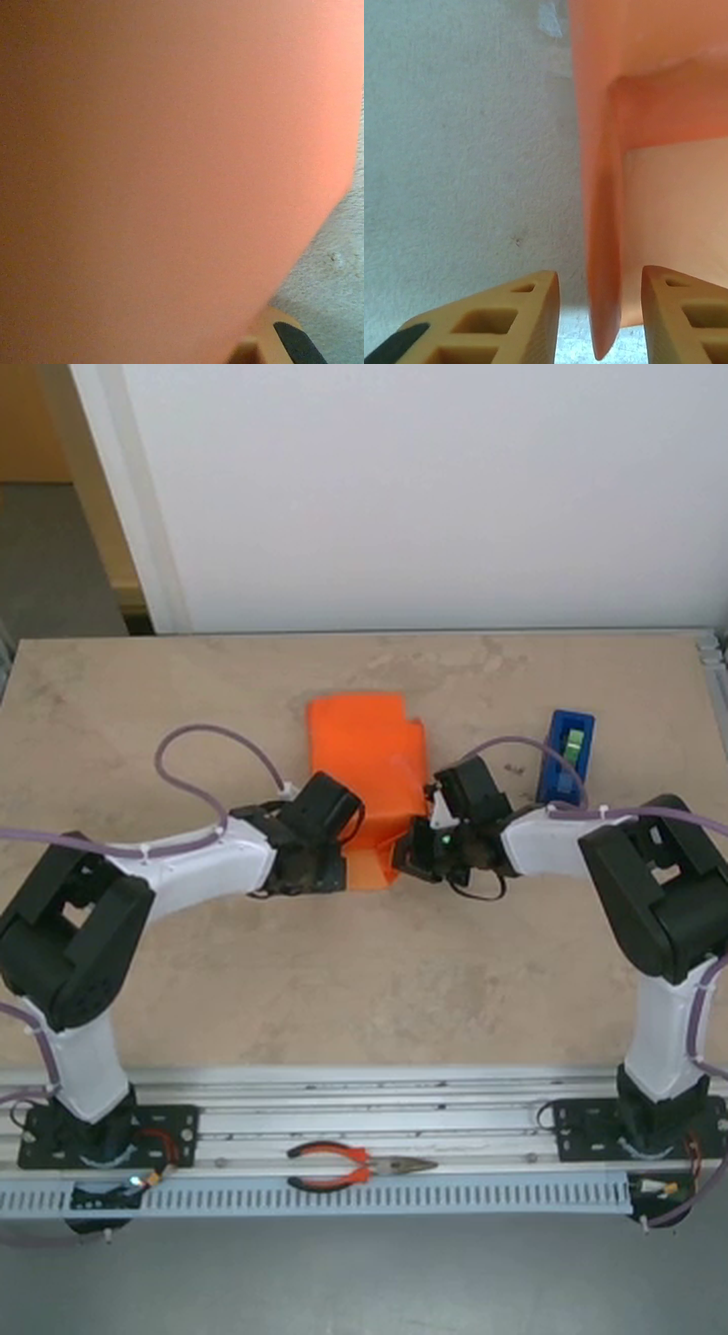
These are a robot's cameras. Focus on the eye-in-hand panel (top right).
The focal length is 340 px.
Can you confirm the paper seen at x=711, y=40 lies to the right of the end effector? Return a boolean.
True

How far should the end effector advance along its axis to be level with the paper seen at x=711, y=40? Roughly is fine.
About 4 cm along the axis.

